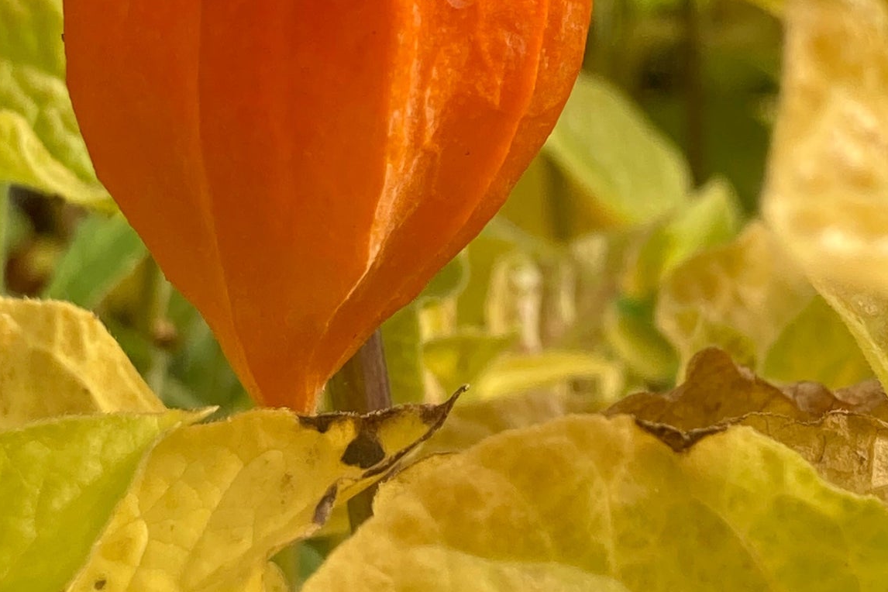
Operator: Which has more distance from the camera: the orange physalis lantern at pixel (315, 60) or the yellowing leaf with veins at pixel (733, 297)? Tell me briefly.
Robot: The yellowing leaf with veins, by depth.
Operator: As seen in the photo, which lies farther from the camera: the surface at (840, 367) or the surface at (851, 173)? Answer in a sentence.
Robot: The surface at (840, 367) is more distant.
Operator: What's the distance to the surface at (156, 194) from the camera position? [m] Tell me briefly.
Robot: Looks like 0.190 m.
